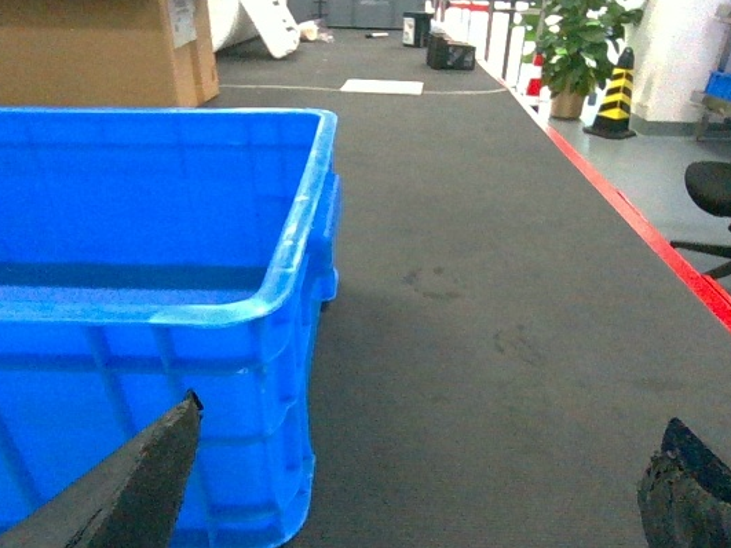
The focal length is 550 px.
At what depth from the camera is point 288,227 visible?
29.4cm

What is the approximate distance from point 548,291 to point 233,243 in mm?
328

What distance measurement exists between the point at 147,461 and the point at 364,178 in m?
0.818

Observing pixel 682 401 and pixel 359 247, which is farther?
pixel 359 247

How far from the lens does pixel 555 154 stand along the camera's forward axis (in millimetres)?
1012

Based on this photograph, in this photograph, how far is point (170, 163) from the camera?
519 millimetres

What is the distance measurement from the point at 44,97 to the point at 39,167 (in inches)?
30.93

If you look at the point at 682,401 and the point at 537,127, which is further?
the point at 537,127

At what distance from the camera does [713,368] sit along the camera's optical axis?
0.465 meters

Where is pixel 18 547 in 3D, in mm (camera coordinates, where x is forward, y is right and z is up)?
(65, -42, -33)

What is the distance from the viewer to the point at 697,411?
0.417m

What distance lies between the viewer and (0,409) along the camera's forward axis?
9.97 inches

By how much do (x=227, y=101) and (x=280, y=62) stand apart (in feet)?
1.977

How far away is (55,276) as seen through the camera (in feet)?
1.819

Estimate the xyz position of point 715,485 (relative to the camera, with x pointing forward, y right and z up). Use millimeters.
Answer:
(83, 54, -33)

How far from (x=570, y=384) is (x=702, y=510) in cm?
37.8

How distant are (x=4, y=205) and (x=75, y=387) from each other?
0.392 meters

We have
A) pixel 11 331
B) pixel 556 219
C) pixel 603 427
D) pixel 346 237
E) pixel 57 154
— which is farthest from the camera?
pixel 556 219

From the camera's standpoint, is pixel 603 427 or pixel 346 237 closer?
pixel 603 427

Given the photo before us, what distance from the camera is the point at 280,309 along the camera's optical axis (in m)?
0.246

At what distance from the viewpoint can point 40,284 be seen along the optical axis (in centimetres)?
54.4

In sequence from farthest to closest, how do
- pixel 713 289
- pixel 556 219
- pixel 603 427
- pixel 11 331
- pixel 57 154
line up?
pixel 556 219, pixel 713 289, pixel 57 154, pixel 603 427, pixel 11 331

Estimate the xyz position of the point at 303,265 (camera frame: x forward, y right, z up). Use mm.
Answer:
(296, -33, 5)
